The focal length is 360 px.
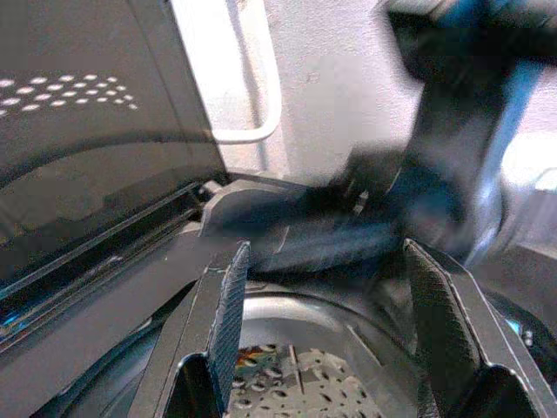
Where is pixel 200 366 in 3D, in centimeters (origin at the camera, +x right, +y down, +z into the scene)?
(-1.6, 3.1, 6.9)

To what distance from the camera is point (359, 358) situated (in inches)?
15.56

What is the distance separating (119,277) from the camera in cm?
34.9

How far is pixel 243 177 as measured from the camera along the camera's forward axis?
1.476ft

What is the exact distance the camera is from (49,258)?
0.32 meters

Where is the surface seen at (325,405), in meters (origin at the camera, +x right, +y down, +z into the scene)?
(0.067, 0.292, 0.519)

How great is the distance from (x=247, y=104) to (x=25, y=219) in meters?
0.52

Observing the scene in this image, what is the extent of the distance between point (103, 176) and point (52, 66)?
0.10m

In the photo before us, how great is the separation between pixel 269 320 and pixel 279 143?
0.48 metres

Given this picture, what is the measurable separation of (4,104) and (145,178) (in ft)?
0.45

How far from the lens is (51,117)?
0.30m

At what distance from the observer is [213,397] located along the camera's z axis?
73 mm

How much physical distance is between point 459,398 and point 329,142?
0.74 m

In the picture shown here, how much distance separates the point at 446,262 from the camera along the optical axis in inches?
3.49

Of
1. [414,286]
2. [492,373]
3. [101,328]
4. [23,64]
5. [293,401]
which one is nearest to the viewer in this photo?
[492,373]

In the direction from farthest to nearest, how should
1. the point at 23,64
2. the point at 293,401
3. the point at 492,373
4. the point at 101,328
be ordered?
the point at 293,401
the point at 101,328
the point at 23,64
the point at 492,373

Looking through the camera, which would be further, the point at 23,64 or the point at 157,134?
the point at 157,134

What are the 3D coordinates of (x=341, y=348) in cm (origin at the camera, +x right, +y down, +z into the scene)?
(7.4, 17.0, 42.5)

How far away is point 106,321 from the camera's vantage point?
1.129 ft

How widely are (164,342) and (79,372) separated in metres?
0.34

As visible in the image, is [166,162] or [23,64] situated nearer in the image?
[23,64]

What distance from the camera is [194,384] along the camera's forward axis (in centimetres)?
6.9

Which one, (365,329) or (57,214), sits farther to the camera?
(365,329)
